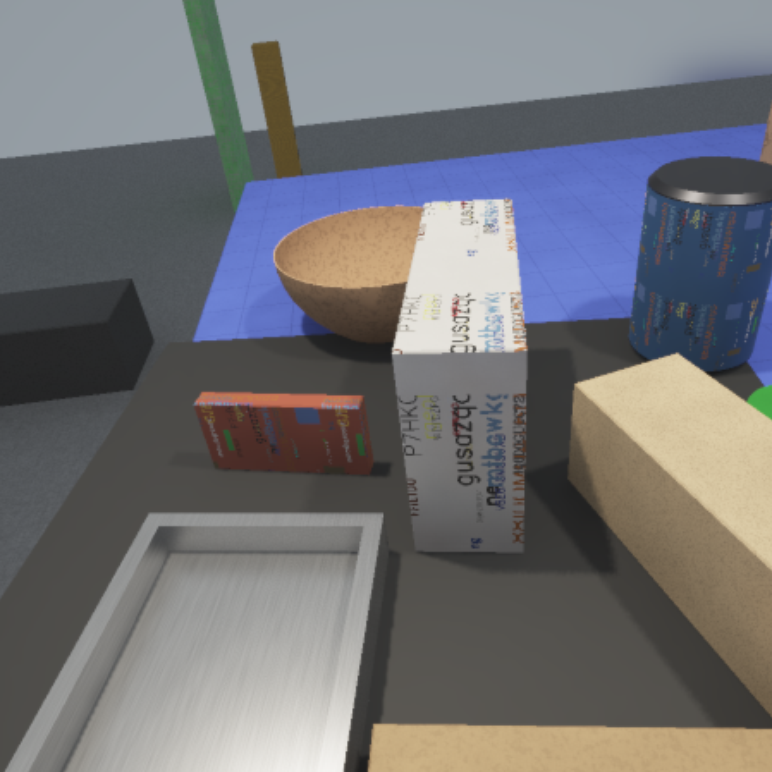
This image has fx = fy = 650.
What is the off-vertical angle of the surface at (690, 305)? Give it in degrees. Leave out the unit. 0
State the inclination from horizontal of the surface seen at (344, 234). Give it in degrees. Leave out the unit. 75
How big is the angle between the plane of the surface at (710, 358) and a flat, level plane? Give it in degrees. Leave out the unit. 90
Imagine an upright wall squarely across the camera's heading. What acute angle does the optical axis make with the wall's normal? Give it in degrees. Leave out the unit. 34
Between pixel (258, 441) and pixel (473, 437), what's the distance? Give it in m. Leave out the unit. 0.134
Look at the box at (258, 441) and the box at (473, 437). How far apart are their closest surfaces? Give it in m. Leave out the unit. 0.028
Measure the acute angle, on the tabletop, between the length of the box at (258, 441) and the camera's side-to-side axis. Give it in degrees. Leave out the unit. 11
